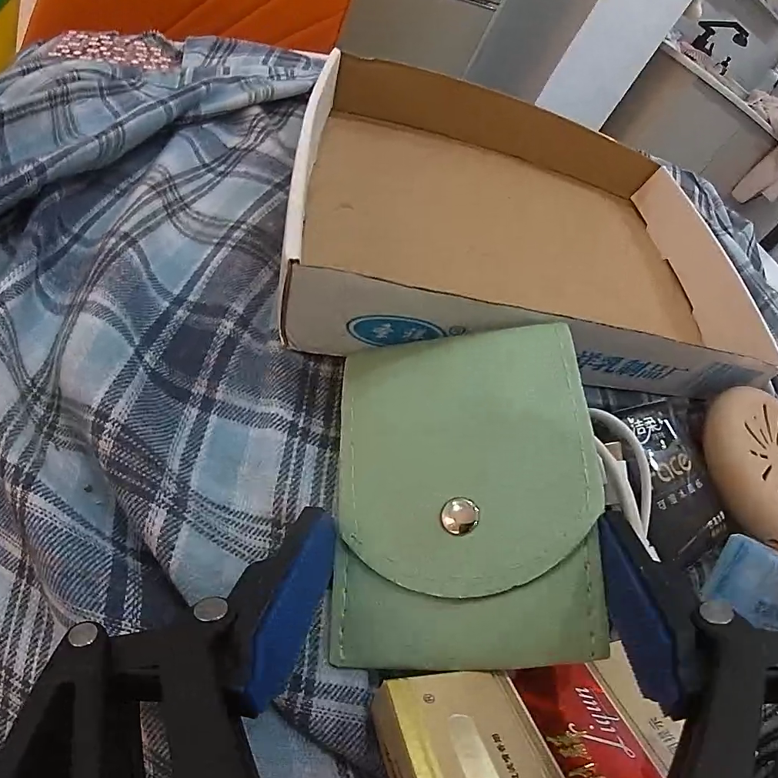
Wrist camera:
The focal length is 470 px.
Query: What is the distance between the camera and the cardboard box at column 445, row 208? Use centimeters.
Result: 21.9 centimeters
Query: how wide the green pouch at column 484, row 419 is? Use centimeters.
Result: 6.8 centimeters
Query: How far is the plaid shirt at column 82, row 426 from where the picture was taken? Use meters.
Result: 0.094 meters
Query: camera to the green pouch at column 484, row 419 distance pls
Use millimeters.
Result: 126 millimeters
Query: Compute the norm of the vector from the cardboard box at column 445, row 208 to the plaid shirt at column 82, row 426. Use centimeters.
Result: 18.4 centimeters
